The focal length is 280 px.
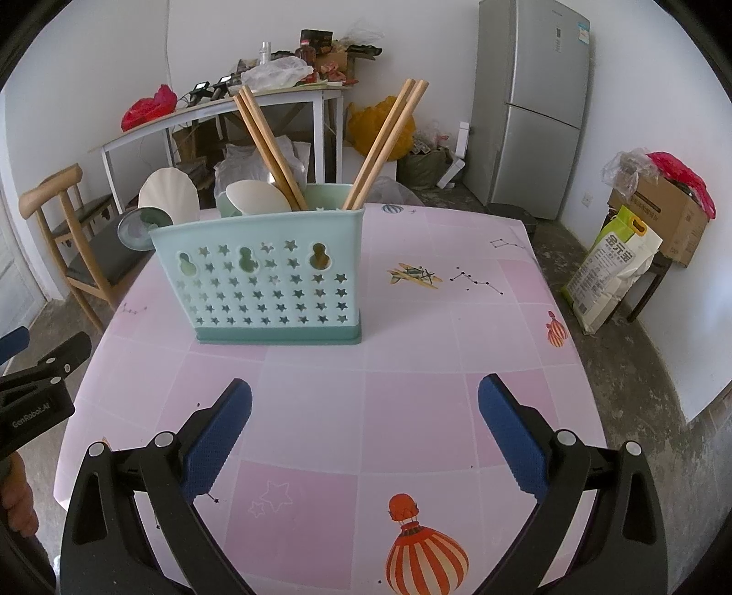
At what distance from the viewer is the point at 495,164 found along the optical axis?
1438mm

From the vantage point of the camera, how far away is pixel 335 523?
0.519 feet

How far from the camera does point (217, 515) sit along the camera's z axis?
15.1 centimetres

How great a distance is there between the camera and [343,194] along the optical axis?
0.739ft

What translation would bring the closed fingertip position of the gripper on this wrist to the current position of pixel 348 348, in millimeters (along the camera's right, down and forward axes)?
(-15, 8, 150)

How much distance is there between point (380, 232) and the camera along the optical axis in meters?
0.443

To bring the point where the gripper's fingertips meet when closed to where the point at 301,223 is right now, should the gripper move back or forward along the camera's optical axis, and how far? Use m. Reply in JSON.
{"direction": "forward", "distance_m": 0.062}

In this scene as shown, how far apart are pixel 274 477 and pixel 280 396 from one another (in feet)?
0.249

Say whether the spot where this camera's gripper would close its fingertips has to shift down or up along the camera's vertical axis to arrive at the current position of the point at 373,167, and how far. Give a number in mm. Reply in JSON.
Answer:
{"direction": "up", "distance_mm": 126}

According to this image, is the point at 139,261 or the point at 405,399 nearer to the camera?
the point at 405,399

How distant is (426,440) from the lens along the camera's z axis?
0.689 feet

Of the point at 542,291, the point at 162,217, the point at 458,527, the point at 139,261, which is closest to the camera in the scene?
the point at 458,527

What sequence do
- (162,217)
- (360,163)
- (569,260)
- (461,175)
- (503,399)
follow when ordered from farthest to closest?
(461,175)
(360,163)
(569,260)
(162,217)
(503,399)

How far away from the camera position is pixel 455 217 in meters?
0.494

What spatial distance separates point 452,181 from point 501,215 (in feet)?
2.752

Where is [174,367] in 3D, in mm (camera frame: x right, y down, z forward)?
(-201, 69, 248)

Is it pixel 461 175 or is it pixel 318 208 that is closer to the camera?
pixel 318 208

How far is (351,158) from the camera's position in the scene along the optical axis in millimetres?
1556

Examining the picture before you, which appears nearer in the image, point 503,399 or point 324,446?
point 503,399

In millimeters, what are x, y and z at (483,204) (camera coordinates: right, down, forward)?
(801, -651, 1663)

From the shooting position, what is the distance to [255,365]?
0.848ft

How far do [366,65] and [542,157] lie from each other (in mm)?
1317

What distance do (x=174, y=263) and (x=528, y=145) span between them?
71.29 inches

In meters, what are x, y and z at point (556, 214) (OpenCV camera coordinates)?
(1.362, -0.620, 1.575)

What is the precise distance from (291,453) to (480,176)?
1.943m

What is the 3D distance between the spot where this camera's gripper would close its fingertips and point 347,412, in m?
0.115

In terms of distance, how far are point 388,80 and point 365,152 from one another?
66.4 centimetres
